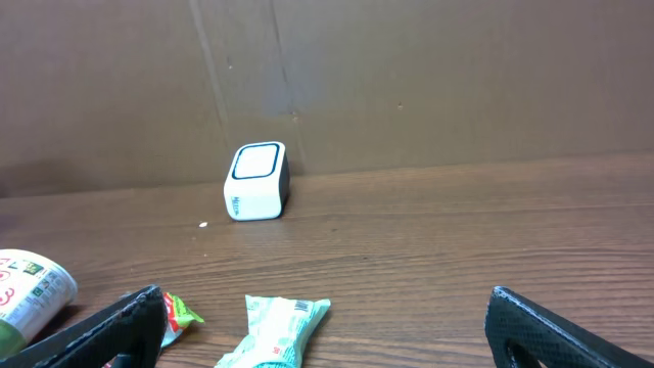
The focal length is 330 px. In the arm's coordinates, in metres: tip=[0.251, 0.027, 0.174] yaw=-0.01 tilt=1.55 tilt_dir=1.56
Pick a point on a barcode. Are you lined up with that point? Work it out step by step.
Barcode: pixel (300, 305)
Going straight down, the gripper lands: below the picture
Gap right in the picture ≈ -0.045 m
Gap up in the picture ≈ 0.153 m
Picture right, in the arm's axes = (cos(yaw), sin(yaw)) = (cos(-0.01), sin(-0.01)) = (1.000, -0.010)
Picture up, in the arm's axes = (-sin(yaw), cos(yaw)) = (0.010, 1.000)
Move = gap right × picture right + gap up × picture up = -0.045 × (1.000, -0.010) + 0.153 × (0.010, 1.000) = (-0.043, 0.153) m
New position = tip + move = (0.251, 0.027) + (-0.043, 0.153) = (0.208, 0.180) m
Length of the move = √((-0.043)² + 0.153²) = 0.159 m
Lined up (within 0.02 m)? 0.159 ≥ 0.02, so no
